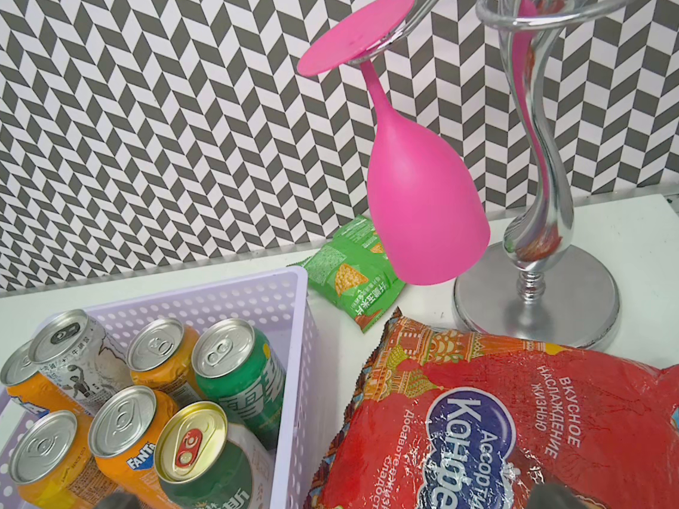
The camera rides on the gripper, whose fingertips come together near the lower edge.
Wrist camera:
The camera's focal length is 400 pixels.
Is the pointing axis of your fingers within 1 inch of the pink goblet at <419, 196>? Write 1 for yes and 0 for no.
0
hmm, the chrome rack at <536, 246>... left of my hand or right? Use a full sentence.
Relative to the gripper, the chrome rack at <536, 246> is on the right.
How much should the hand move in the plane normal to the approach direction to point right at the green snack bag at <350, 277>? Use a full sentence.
In the gripper's frame, pointing the fingers straight at the green snack bag at <350, 277> calls for a shift of 1.7 inches to the right and 4.7 inches down.
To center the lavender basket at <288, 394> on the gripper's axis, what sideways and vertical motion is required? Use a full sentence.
The in-plane displacement from the gripper axis to the lavender basket at <288, 394> amounts to 0.7 inches to the left and 5.2 inches down.
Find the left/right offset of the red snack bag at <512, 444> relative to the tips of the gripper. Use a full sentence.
Compared with the fingertips, the red snack bag at <512, 444> sits off to the side by 5.4 inches to the right.
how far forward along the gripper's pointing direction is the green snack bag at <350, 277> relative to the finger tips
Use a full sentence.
The approach-axis offset between the TCP and the green snack bag at <350, 277> is 13.7 inches.
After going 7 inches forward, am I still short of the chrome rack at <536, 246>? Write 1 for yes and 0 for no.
1
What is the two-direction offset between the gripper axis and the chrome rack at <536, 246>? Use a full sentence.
To center the chrome rack at <536, 246> on the tool axis, the gripper moves 7.3 inches to the right and 1.6 inches down.
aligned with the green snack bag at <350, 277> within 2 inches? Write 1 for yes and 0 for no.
0
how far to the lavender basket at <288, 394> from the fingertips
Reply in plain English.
Distance from the fingertips to the lavender basket at <288, 394>: 8.8 inches.
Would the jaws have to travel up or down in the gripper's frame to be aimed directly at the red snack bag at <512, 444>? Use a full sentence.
To aim directly at the red snack bag at <512, 444>, the end effector must shift, in its own frame, down.
